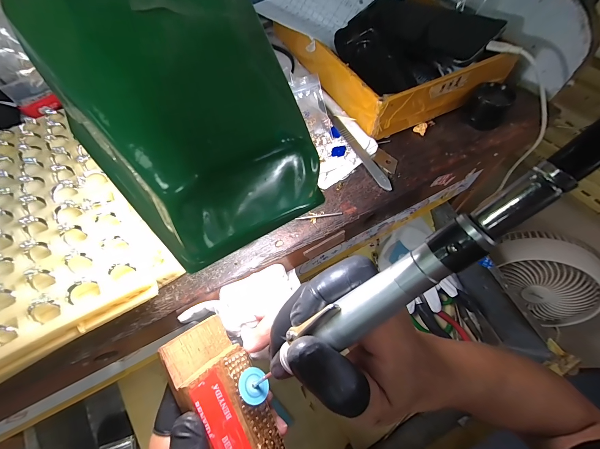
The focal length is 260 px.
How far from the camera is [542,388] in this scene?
0.230 m

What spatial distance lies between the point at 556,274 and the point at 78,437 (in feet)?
2.610

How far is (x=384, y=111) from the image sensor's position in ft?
0.788

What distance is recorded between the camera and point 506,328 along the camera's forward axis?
404 millimetres

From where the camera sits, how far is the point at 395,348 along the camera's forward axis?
0.134m

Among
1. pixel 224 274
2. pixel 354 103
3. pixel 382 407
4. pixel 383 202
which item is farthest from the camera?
pixel 354 103

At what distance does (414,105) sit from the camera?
25.3cm

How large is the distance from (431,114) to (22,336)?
390 mm

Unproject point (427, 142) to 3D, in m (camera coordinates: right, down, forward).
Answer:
(0.136, -0.088, 0.273)

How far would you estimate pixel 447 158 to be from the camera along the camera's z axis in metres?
0.260

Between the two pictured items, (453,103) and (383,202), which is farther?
(453,103)

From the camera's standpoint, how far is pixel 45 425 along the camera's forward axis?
328 millimetres

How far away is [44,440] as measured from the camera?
31.9cm

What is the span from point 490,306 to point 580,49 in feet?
1.148

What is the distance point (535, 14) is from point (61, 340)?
50.5 centimetres

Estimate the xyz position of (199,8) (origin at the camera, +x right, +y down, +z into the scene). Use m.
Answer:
(-0.033, -0.072, 0.085)

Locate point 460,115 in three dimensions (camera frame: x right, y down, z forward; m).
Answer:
(0.175, -0.118, 0.279)

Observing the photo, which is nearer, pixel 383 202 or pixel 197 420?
pixel 197 420

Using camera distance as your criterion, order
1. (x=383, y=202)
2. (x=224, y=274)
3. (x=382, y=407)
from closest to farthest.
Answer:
(x=382, y=407) < (x=224, y=274) < (x=383, y=202)

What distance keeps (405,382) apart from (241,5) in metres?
0.189

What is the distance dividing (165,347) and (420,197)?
26.8 centimetres

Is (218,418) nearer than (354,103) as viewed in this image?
Yes

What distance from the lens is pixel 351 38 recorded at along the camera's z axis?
0.281 metres
